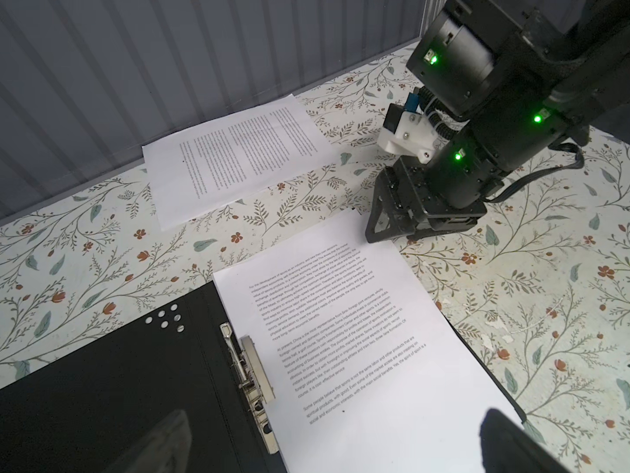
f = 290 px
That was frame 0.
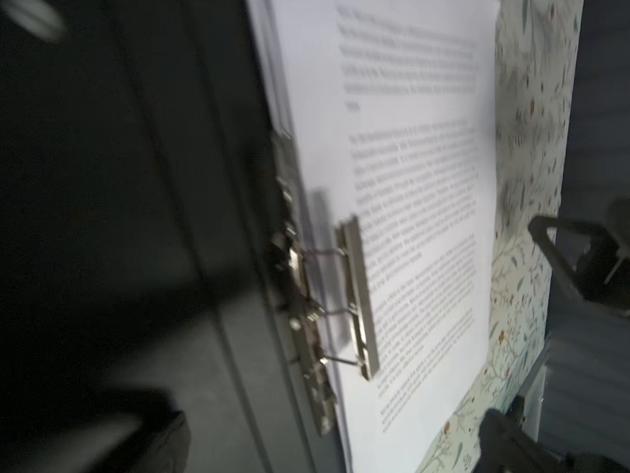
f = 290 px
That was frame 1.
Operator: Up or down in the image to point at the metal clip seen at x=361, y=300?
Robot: Up.
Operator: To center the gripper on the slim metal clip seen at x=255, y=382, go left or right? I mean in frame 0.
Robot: Left.
